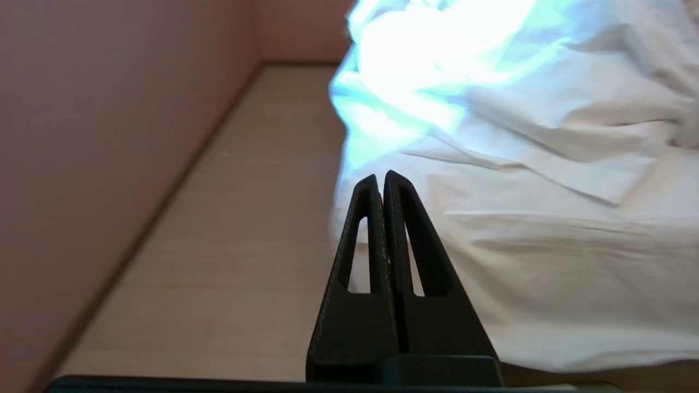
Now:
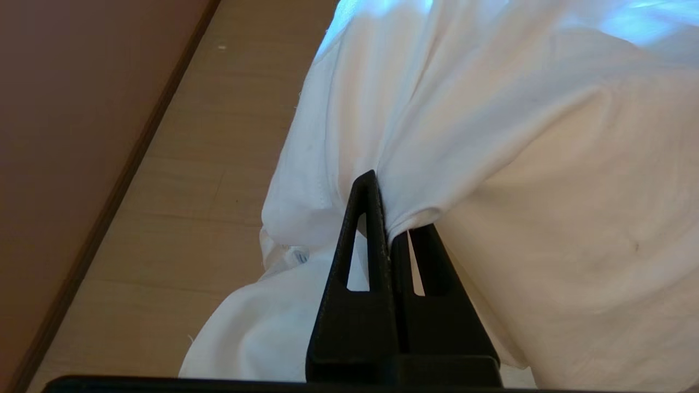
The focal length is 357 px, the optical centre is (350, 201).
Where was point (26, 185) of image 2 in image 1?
[46, 243]
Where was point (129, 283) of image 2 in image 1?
[122, 350]
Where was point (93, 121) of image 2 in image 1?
[111, 200]
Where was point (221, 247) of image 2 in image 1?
[219, 311]
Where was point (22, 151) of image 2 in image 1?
[51, 213]
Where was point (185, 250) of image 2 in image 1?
[183, 316]
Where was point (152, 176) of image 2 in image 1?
[155, 253]
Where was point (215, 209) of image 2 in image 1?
[214, 278]
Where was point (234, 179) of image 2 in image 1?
[232, 252]
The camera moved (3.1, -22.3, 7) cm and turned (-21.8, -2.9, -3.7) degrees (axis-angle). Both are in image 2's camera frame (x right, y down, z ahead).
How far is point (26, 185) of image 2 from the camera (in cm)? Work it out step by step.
In image 1: (46, 243)
Lens distortion: small
Corrected for the turn = (46, 243) rotated by (21.8, 2.9, 3.7) degrees = (67, 86)
Parallax in y = 86 - 185 = -99 px
Pixels from centre = 86 - 201 = -115 px
Depth = (focal length * move down - pixels from centre * move ahead) / parallax = (357 * (-22.3) - (-115) * 7) / (-99) = (-7961.1 - (-805)) / (-99) = -7156.1 / (-99) = 72.3 cm
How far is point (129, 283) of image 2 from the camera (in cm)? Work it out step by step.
In image 1: (122, 350)
Lens distortion: small
Corrected for the turn = (122, 350) rotated by (21.8, 2.9, 3.7) degrees = (157, 192)
Parallax in y = 192 - 283 = -91 px
Pixels from centre = 192 - 201 = -9 px
Depth = (focal length * move down - pixels from centre * move ahead) / parallax = (357 * (-22.3) - (-9) * 7) / (-91) = (-7961.1 - (-63)) / (-91) = -7898.1 / (-91) = 86.8 cm
